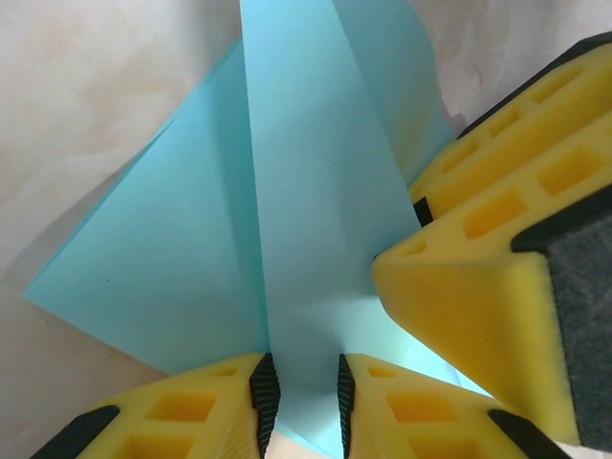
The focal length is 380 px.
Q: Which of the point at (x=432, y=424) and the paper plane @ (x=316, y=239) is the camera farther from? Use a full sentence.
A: Between the point at (x=432, y=424) and the paper plane @ (x=316, y=239), the more distant from the lens is the paper plane @ (x=316, y=239).
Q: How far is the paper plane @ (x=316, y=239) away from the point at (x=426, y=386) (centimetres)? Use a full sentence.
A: Between the paper plane @ (x=316, y=239) and the point at (x=426, y=386), the distance is 3.9 centimetres.
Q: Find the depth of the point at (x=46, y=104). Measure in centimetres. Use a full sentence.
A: The point at (x=46, y=104) appears at a camera distance of 6.6 centimetres.
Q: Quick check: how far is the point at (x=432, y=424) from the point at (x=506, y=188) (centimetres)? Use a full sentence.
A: The point at (x=432, y=424) and the point at (x=506, y=188) are 4.0 centimetres apart.
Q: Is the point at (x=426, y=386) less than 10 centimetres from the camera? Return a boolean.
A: True
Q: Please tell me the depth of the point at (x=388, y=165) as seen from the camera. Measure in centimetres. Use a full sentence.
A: Measured from the camera, the point at (x=388, y=165) is 9.5 centimetres away.
